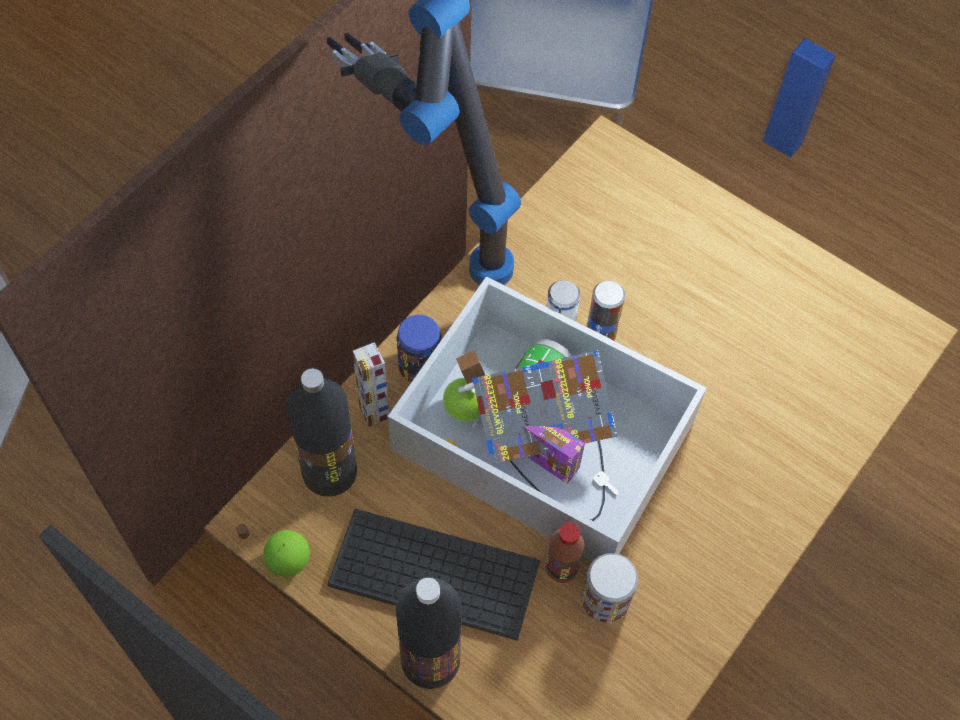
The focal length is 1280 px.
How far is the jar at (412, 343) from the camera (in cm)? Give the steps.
Real size ≈ 9.6 cm
Edges: (398, 364), (431, 318)
Size in the image = √((431 − 398)² + (364 − 318)²) = 57 px
Distance = focal length × real size / size in the image = 1280 × 9.6 / 57 = 215.6 cm
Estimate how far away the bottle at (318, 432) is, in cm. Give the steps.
Real size ≈ 8.4 cm
Edges: (293, 437), (350, 427)
Size in the image = √((350 − 293)² + (437 − 427)²) = 58 px
Distance = focal length × real size / size in the image = 1280 × 8.4 / 58 = 185.4 cm
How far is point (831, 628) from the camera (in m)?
2.785
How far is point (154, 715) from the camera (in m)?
2.660
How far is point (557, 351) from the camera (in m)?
2.072
